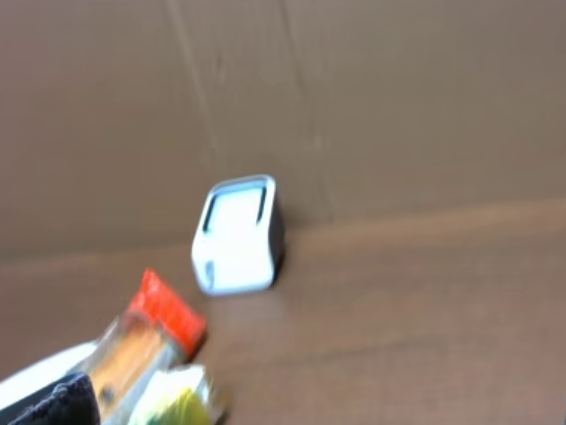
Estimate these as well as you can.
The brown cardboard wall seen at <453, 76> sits 55 cm from the camera.
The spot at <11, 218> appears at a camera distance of 86 cm.
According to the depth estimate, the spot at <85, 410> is 9 cm from the camera.
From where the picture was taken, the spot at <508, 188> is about 58 cm away.
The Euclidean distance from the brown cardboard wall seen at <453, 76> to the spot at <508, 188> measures 15 cm.
